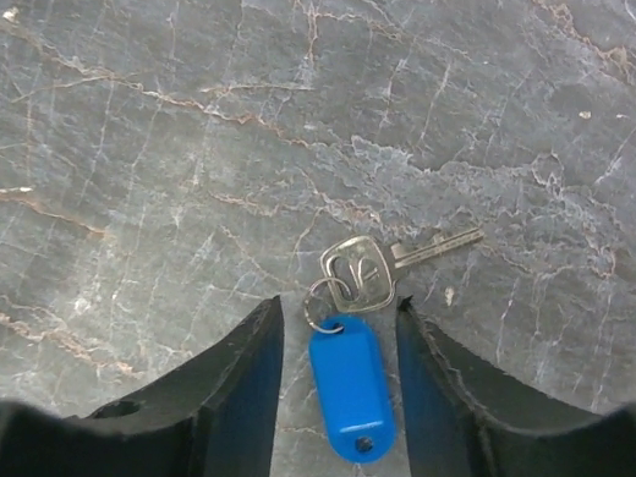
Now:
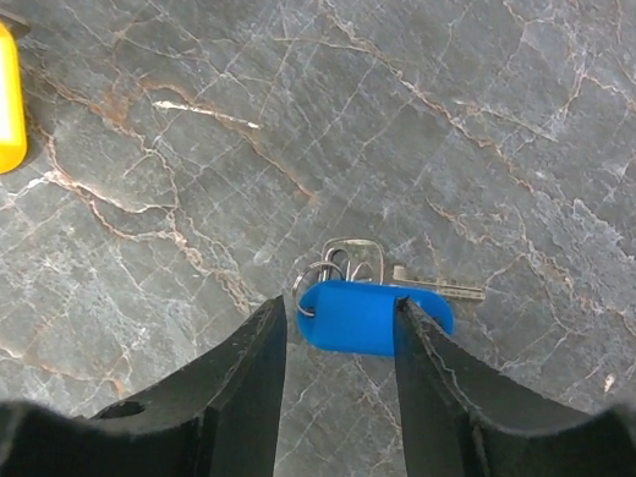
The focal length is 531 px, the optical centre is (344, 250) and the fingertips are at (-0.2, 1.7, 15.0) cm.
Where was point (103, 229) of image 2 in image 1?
out of view
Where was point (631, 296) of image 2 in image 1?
[441, 207]
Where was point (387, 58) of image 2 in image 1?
[122, 76]
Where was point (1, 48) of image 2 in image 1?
out of view
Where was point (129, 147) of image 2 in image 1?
out of view
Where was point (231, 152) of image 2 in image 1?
[16, 221]
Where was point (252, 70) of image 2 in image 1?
[3, 138]
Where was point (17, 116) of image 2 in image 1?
out of view
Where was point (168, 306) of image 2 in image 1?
[17, 381]
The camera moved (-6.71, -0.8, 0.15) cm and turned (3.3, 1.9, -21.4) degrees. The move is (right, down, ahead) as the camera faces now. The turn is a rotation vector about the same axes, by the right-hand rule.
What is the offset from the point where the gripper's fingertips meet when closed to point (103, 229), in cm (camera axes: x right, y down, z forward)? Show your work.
Same point in image 1: out of view, so can't triangulate
Estimated depth: about 16.3 cm
Right of the camera = (x - centre x) * depth / focal length = (103 - 344) * 16.3 / 531 = -7.4 cm
Down from the camera = (y - centre y) * depth / focal length = (229 - 250) * 16.3 / 531 = -0.6 cm
Offset = (right, down, depth) - fingertips = (-7.4, -0.6, 16.3) - (-0.2, 1.7, 15.0) = (-7.2, -2.3, 1.3) cm
Between the fingers? no
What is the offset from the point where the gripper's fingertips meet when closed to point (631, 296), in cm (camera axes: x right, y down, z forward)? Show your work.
Same point in image 1: (441, 207)
Lens distortion: small
Corrected for the turn = (441, 207) rotated by (-3.3, -1.9, 21.4) degrees = (427, 272)
Shift in x = 427 - 631 = -204 px
Pixels from centre = 427 - 344 = 83 px
Depth = (focal length * move right - pixels from centre * move ahead) / shift = (531 * (-6.71) - 83 * 0.15) / (-204) = (-3563.01 - 12.45) / (-204) = -3575.46 / (-204) = 17.5 cm
Right of the camera = (x - centre x) * depth / focal length = (631 - 344) * 17.5 / 531 = 9.5 cm
Down from the camera = (y - centre y) * depth / focal length = (296 - 250) * 17.5 / 531 = 1.5 cm
Offset = (right, down, depth) - fingertips = (9.5, 1.5, 17.5) - (-0.2, 1.7, 15.0) = (9.7, -0.2, 2.5) cm
Between the fingers? no
